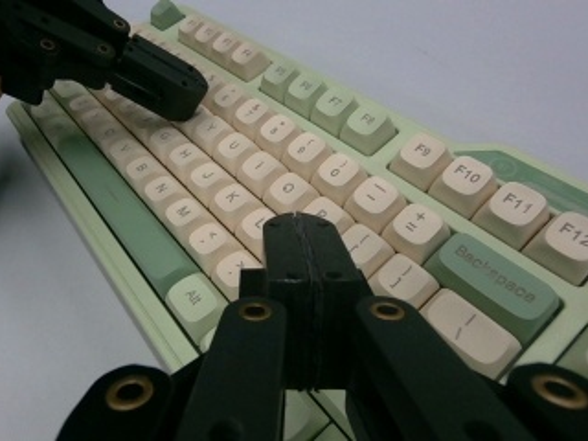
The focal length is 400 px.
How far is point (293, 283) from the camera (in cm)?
7.1
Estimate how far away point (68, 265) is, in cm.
19.6
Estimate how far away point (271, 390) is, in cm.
5.0
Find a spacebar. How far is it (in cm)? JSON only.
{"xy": [164, 263], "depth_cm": 15.4}
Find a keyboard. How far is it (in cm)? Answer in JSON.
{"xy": [480, 237], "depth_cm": 13.7}
